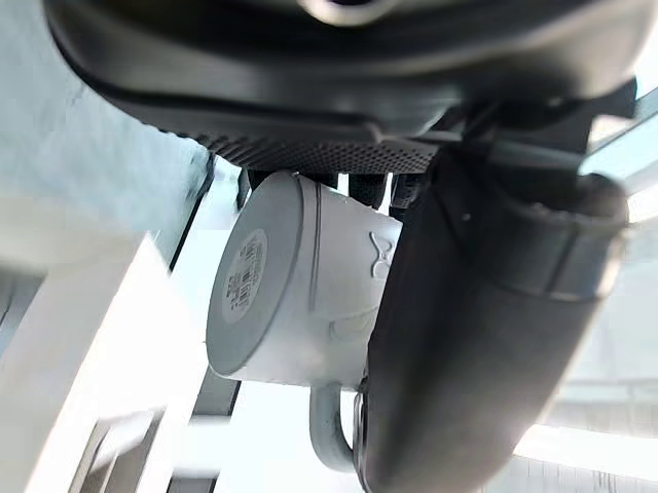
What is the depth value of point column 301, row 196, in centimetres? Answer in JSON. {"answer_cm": 8.6}
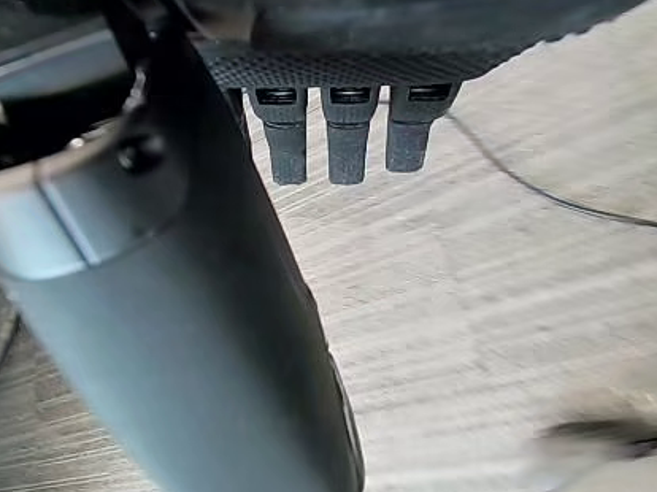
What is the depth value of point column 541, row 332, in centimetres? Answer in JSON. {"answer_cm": 59.7}
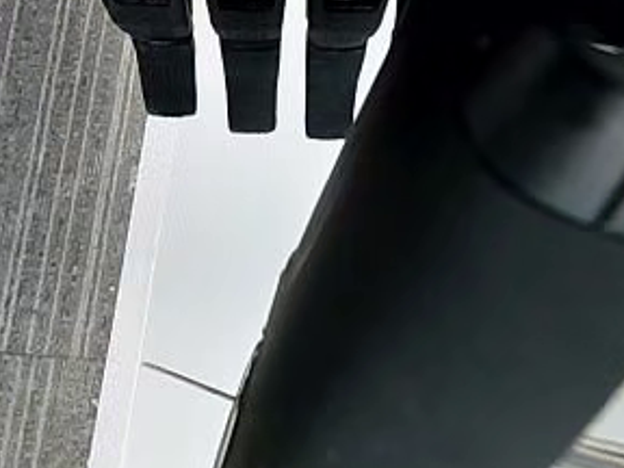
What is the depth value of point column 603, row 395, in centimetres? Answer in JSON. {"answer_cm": 6.6}
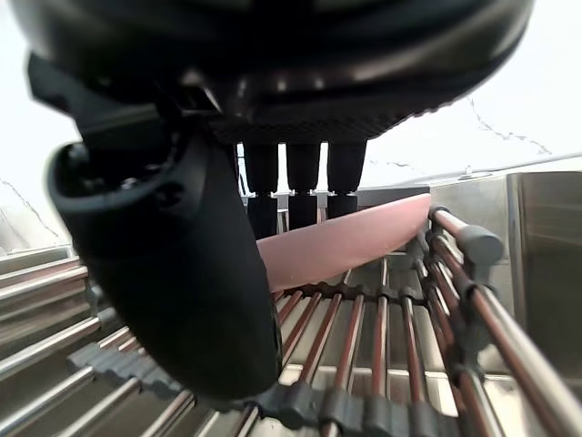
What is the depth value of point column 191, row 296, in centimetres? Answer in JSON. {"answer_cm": 5.7}
